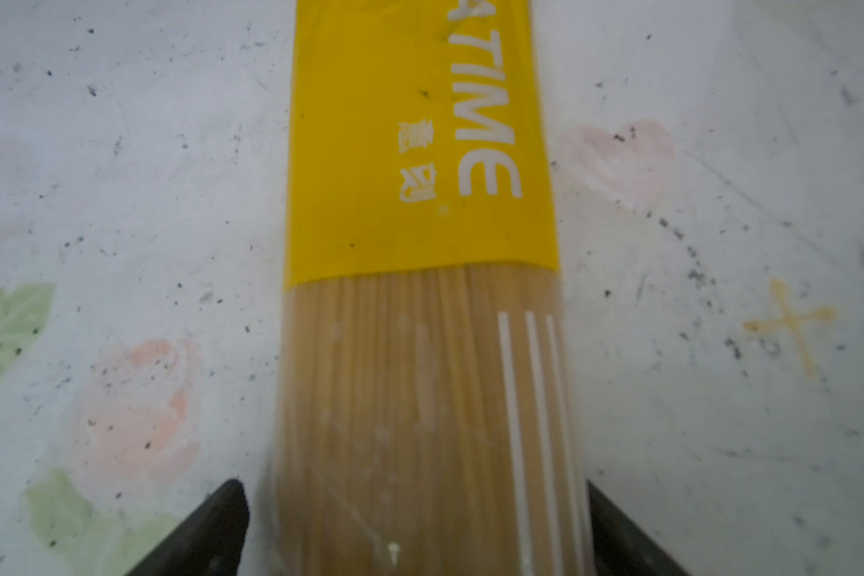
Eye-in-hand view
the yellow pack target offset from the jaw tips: right: 0.5 centimetres; up: 7.1 centimetres; forward: 3.0 centimetres
